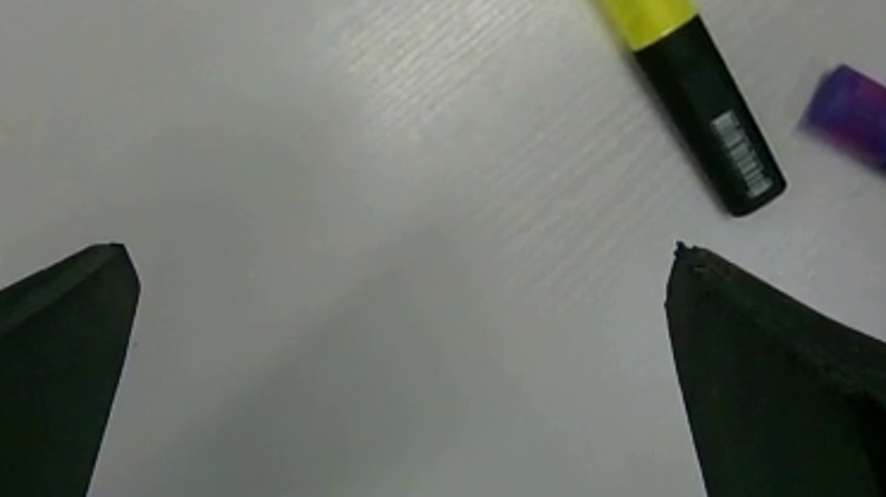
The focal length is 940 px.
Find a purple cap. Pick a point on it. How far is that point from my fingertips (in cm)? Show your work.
Where the fingertips would meet: at (391, 265), depth ≈ 14.9 cm
Purple cap: at (868, 118), depth ≈ 34.0 cm
Forward = object depth - fingertip depth = 34.0 - 14.9 = 19.1 cm
Right of the fingertips ≈ 16.5 cm
Down from the fingertips ≈ -3.0 cm
Straight-line distance = √(forward² + right² + down²) = √(19.1² + 16.5² + (-3.0)²) = 25.4 cm
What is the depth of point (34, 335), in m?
0.113
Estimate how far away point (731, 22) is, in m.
0.348
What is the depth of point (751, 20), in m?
0.349
